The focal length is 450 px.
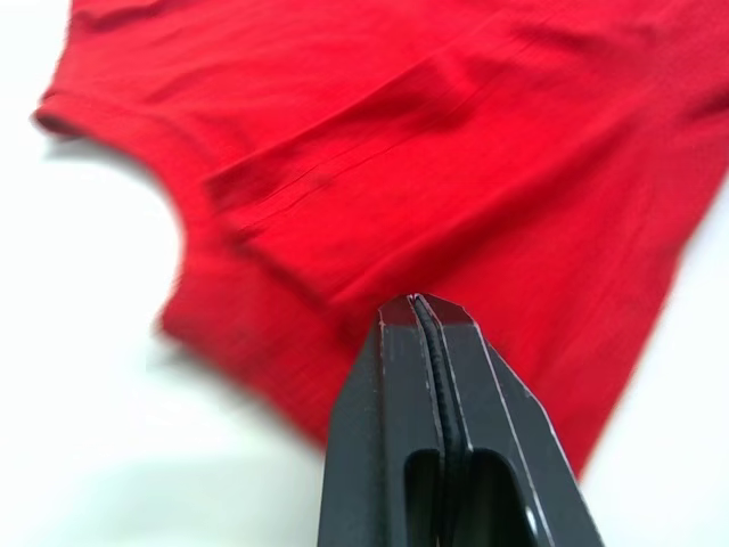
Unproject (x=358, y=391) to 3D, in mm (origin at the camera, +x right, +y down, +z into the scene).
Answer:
(-1, 17, 65)

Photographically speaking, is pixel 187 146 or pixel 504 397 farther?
pixel 187 146

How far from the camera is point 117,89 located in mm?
178

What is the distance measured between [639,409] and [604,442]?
0.038 feet

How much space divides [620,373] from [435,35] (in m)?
0.132

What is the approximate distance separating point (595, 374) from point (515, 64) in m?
0.107

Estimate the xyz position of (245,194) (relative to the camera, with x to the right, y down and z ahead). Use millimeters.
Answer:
(-35, -23, 131)

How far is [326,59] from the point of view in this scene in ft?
0.552

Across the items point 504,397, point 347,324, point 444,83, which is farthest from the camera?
point 444,83

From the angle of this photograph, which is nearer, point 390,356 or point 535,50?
point 390,356

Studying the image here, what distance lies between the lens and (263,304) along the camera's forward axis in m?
0.104

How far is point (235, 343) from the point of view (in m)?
0.100

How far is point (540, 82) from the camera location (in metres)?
0.146

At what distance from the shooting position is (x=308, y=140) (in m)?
0.141

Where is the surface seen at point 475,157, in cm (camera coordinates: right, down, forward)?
(3.2, -3.3, 12.9)

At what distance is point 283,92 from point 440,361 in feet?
0.419

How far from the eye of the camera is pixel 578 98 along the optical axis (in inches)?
5.59

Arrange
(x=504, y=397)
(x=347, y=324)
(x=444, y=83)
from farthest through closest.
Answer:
(x=444, y=83)
(x=347, y=324)
(x=504, y=397)

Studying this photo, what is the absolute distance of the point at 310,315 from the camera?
0.336 ft

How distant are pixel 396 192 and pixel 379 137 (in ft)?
0.084

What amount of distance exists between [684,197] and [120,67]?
0.704ft

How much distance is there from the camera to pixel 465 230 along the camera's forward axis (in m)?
0.112

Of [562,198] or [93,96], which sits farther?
[93,96]
